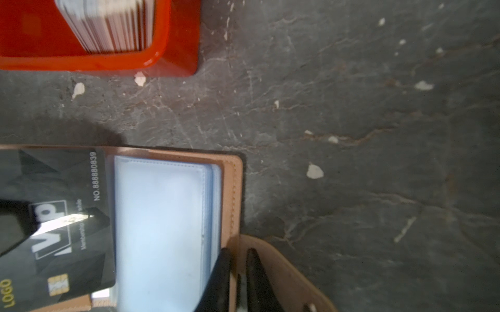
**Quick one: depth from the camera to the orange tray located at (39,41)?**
9.0 cm.

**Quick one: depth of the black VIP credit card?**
9.6 cm.

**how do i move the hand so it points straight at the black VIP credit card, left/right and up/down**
Roughly 9.7 cm left and 0.6 cm down.

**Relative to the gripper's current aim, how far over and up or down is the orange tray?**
Shift it 10.1 cm left and 9.7 cm up.

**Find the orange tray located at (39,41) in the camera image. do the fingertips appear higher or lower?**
In the camera image, the fingertips appear lower than the orange tray located at (39,41).

